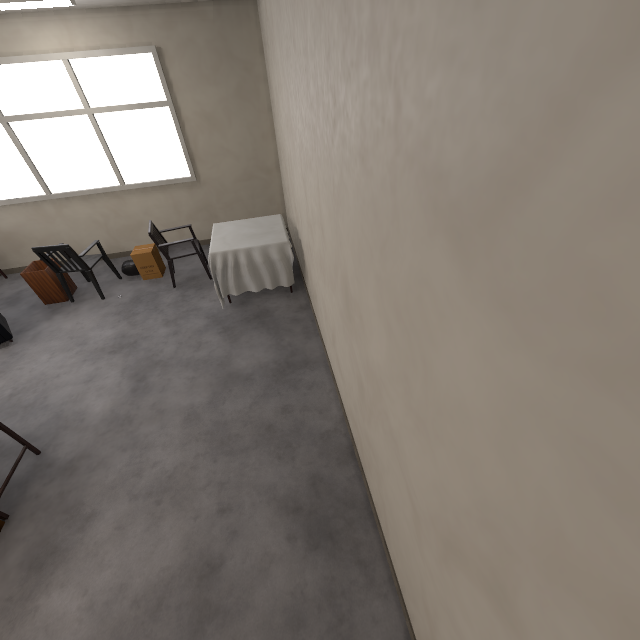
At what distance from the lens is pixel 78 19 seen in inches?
134.70

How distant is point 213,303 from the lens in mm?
3999

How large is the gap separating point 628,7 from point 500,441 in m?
0.60

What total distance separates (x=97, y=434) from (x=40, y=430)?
55.7 cm

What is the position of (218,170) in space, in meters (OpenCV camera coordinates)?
(-1.529, -2.253, 4.643)

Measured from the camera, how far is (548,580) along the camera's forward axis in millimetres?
525

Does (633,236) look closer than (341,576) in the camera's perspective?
Yes

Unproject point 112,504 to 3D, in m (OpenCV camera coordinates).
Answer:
(-1.495, 1.330, 2.221)

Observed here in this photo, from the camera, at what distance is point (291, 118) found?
8.405ft

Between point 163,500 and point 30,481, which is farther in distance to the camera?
point 30,481

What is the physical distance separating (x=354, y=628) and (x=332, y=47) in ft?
8.98

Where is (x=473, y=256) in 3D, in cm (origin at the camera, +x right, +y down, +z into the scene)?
(28.1, -11.6, 56.5)

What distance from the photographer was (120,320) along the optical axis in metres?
3.85

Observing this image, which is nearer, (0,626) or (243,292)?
(0,626)

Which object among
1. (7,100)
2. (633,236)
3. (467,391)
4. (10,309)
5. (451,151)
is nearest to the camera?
(633,236)

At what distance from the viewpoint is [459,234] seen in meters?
0.59

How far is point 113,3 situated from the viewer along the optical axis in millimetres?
3253

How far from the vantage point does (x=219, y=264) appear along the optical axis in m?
3.52

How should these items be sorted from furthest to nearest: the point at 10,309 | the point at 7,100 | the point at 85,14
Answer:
the point at 10,309
the point at 7,100
the point at 85,14

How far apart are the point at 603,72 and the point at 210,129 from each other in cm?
500.3

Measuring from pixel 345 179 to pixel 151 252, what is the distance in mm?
3914

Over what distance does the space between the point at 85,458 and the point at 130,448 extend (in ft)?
1.14

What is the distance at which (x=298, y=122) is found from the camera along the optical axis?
224.4 centimetres
